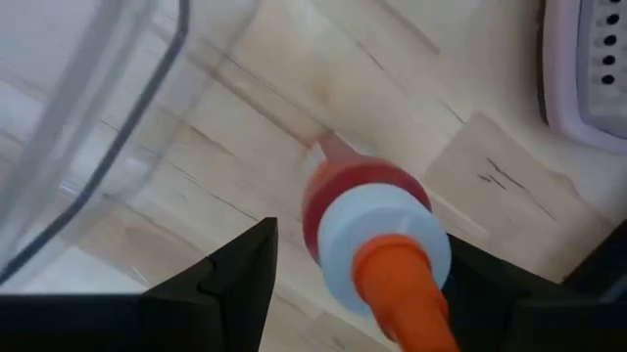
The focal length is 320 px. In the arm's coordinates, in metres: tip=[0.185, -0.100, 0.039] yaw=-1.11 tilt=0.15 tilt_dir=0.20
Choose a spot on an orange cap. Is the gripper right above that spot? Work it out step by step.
Orange cap: at (400, 278)
Spot straight below the gripper: (345, 231)
Gap right in the image ~ 0.003 m
Gap up in the image ~ 0.011 m, ignoring height (the point only appears below the landing spot because of the viewpoint)
Image right, in the arm's axes = (cos(yaw), sin(yaw)) = (cos(-1.11), sin(-1.11)) = (0.445, -0.896)
Image up, in the arm's axes = (-sin(yaw), cos(yaw)) = (0.896, 0.445)
Move = gap right * image right + gap up * image up = 0.003 * (0.445, -0.896) + 0.011 * (0.896, 0.445) = (0.011, 0.002) m
New position = tip + move = (0.185, -0.100) + (0.011, 0.002) = (0.196, -0.098) m
Distance to move = sqrt(0.011**2 + 0.002**2) = 0.011 m
Lined up (within 0.02 m)? 0.011 < 0.02, so yes
